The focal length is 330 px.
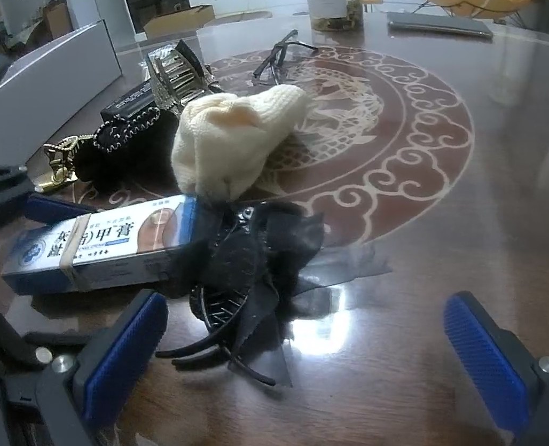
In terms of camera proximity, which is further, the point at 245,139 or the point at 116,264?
the point at 245,139

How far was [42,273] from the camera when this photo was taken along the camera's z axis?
159 mm

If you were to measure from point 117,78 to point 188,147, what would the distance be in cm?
41.8

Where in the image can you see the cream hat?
(234, 136)

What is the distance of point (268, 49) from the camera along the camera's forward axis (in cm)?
43.6

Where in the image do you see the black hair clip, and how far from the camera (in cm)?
(245, 275), 15.0 cm

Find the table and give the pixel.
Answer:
(539, 205)

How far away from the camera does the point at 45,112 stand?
357 millimetres

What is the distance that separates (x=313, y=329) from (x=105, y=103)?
426 millimetres

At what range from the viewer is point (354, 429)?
0.11 metres

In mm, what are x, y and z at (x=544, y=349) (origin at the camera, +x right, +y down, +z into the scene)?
(124, 63, 105)

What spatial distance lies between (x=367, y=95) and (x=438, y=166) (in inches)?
4.83

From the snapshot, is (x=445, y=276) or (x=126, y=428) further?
(x=445, y=276)

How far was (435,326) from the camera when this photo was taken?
5.24 inches

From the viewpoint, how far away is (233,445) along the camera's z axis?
0.11 meters

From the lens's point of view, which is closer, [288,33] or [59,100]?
[59,100]

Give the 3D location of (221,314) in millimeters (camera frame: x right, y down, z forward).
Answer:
(-25, 43, 147)

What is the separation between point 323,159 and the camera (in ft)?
0.75

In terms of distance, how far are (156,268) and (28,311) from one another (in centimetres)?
11.5

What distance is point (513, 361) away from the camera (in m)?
0.06
